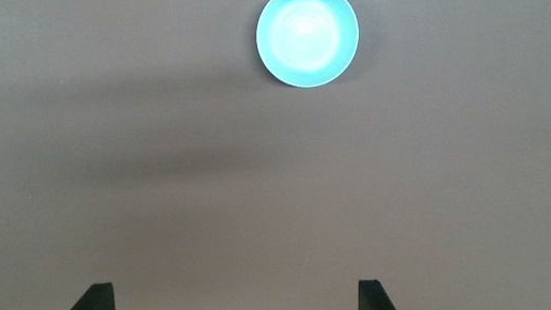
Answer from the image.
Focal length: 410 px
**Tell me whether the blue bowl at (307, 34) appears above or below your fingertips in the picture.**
Above.

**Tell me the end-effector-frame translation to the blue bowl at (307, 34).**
6.8cm right, 14.7cm up, 37.8cm forward.

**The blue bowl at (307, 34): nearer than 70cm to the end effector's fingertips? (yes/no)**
Yes.

